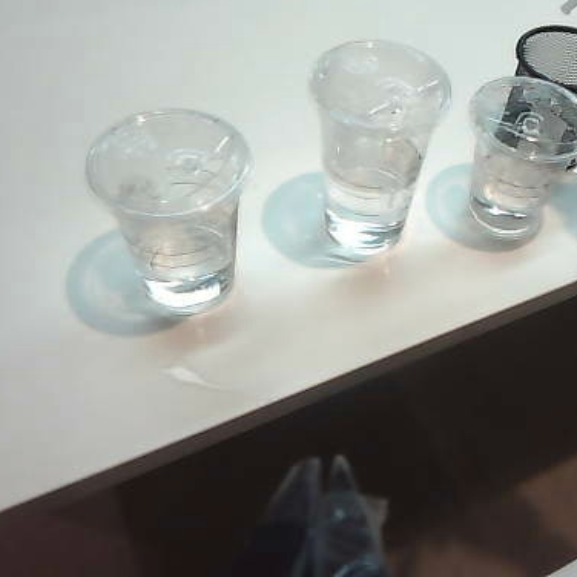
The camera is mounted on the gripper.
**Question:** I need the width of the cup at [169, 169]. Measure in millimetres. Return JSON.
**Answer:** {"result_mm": 87}

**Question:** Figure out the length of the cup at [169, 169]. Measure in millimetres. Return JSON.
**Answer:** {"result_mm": 137}

